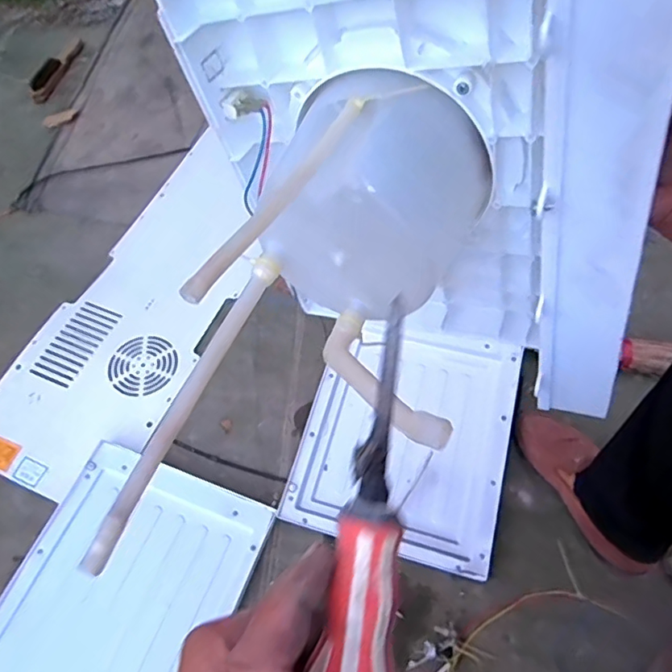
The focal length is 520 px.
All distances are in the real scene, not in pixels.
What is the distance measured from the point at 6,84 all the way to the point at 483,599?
4.889ft

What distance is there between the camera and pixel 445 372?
82.8cm

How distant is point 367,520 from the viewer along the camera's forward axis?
18.4 cm

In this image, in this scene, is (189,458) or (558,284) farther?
(189,458)

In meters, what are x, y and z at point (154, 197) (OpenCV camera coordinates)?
(-0.379, -0.290, 1.083)

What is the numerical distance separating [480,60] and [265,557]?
0.679 m

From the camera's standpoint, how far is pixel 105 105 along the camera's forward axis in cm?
125.2

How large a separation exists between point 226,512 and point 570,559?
0.487 meters

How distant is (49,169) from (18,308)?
0.336 m

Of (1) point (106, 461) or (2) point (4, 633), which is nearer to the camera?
(2) point (4, 633)

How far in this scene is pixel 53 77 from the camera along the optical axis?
4.035 feet

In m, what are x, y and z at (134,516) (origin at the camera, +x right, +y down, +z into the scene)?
(-0.289, 0.260, 0.745)

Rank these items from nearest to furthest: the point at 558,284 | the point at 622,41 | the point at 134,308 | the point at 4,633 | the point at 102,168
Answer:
the point at 622,41 < the point at 558,284 < the point at 4,633 < the point at 134,308 < the point at 102,168

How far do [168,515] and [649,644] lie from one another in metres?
0.662

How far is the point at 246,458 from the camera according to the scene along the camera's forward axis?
0.817 meters

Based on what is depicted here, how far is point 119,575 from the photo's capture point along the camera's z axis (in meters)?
0.719

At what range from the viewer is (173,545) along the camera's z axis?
74.2cm

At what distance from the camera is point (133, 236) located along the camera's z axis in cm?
102.7

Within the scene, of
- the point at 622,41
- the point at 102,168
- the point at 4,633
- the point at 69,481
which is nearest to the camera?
the point at 622,41

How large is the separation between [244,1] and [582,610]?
0.782 metres

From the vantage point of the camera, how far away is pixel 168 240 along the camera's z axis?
1015 mm

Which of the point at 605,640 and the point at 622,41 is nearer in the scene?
the point at 622,41

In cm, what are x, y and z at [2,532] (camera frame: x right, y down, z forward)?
(-48.9, 28.7, 76.0)
